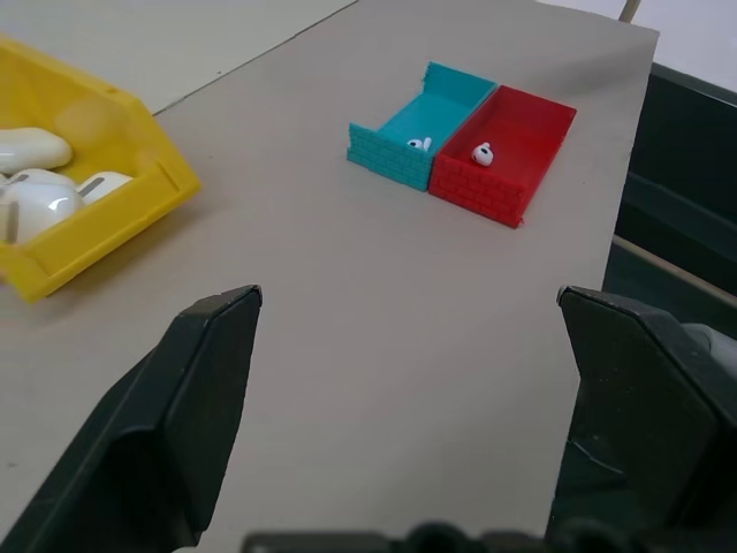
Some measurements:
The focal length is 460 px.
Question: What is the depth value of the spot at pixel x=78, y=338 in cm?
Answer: 24.0

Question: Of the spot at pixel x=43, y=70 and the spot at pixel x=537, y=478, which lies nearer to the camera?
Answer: spot at pixel x=537, y=478

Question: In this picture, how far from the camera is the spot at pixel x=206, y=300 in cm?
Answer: 9.0

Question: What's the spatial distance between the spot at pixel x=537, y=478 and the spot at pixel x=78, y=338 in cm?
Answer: 24.3

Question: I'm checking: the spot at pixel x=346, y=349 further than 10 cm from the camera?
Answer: yes

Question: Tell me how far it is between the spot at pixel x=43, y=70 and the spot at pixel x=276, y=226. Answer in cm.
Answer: 17.4

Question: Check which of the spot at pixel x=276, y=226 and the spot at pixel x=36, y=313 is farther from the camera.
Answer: spot at pixel x=276, y=226

